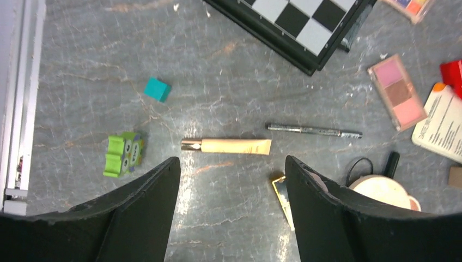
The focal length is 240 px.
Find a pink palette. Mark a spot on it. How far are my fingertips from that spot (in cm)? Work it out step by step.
Where the fingertips would meet: pixel (231, 161), depth ≈ 14.9 cm
Pink palette: pixel (396, 91), depth ≈ 34.4 cm
Ahead = object depth - fingertip depth = 34.4 - 14.9 = 19.5 cm
Right of the fingertips ≈ 24.1 cm
Down from the fingertips ≈ -7.7 cm
Straight-line distance = √(ahead² + right² + down²) = √(19.5² + 24.1² + (-7.7)²) = 31.9 cm
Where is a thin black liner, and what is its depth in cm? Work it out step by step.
Pixel: (313, 130)
Edges: (266, 125), (362, 135)
Size in pixels = √((362 - 266)² + (135 - 125)²) = 97 px
Physical size ≈ 14.3 cm
Depth = focal length × physical size / size in pixels = 240 × 14.3 / 97 = 35.4 cm
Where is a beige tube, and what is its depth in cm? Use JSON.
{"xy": [234, 146], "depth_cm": 32.9}
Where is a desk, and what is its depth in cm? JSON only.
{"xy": [81, 54], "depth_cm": 33.5}
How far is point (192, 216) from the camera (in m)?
0.347
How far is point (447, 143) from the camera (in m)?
0.352
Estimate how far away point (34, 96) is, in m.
0.334
